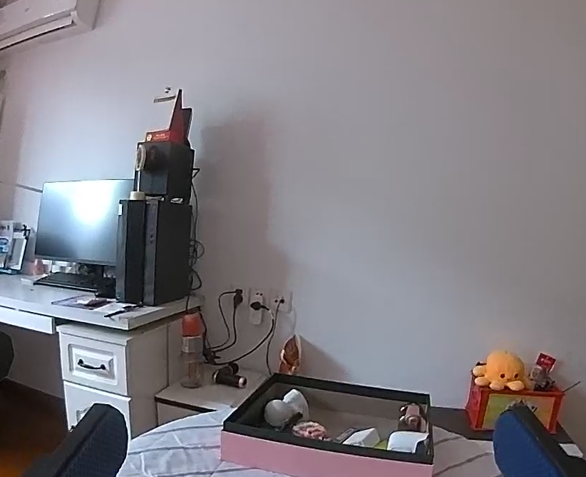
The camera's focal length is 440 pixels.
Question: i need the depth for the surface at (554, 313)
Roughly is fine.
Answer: About 1.4m.

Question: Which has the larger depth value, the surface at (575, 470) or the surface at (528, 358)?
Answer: The farther one is the surface at (528, 358).

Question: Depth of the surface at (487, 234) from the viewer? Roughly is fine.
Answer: Depth: 1.5m.

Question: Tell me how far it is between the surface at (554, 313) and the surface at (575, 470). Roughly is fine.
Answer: Approximately 1.7m.

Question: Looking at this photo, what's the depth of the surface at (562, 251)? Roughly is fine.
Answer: About 1.5m.

